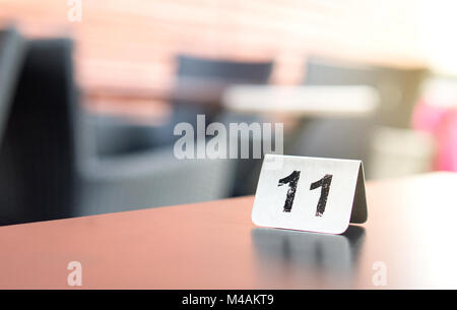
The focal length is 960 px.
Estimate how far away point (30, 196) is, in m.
2.54
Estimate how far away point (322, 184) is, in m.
1.67
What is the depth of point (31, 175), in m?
2.53
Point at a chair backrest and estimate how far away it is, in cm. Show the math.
Pixel: (223, 69)
Edge pixels: (178, 66), (269, 73)
Span in pixels = √((269 − 178)² + (73 − 66)²) = 91 px
True span ≈ 43.0 cm
Distance from the camera = focal length × true span / span in pixels = 960 × 43.0 / 91 = 453.6 cm
